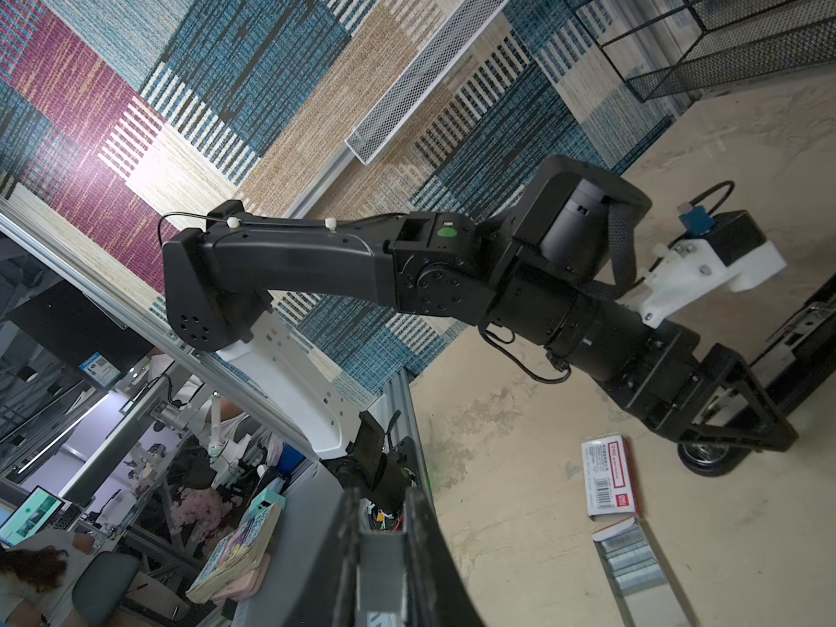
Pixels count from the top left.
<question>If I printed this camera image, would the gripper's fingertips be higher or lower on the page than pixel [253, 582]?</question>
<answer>higher</answer>
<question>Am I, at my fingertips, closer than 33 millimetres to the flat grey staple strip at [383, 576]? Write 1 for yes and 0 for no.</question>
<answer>1</answer>
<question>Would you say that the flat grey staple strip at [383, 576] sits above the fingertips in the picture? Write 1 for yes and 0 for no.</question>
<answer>0</answer>
